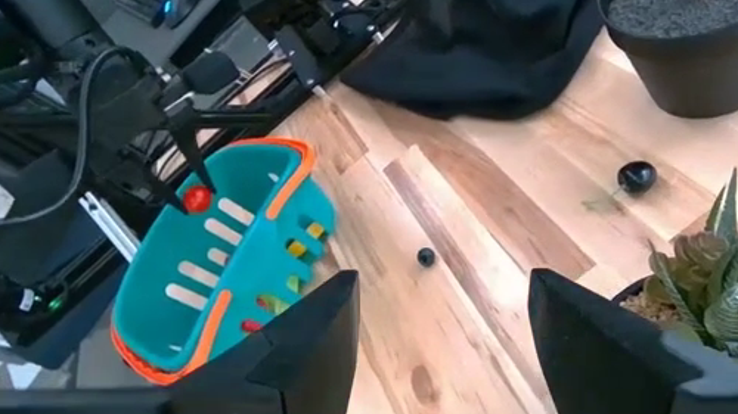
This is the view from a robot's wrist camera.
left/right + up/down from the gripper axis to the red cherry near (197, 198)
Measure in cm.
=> Left: 22.2 cm, down: 10.6 cm
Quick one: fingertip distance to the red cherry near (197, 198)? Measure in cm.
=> 43.5 cm
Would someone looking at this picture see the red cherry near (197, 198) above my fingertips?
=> Yes
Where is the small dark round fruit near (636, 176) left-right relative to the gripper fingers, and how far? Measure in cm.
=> Right: 15.2 cm
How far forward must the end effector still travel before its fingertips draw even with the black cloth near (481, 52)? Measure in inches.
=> 16.3 in
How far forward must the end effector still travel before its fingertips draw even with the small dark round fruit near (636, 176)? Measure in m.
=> 0.226 m
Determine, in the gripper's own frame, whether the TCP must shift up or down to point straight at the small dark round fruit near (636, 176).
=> Down
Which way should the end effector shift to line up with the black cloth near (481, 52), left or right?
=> Right
